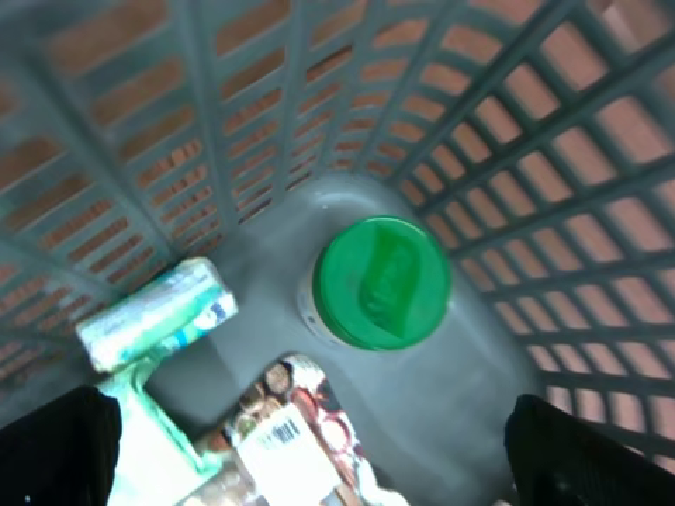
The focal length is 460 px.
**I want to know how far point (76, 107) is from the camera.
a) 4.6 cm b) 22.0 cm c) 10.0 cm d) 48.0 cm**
c

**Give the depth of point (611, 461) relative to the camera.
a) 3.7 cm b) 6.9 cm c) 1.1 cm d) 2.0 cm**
b

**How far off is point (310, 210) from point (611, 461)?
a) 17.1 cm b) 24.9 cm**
b

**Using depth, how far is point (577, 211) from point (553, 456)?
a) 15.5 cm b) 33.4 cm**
a

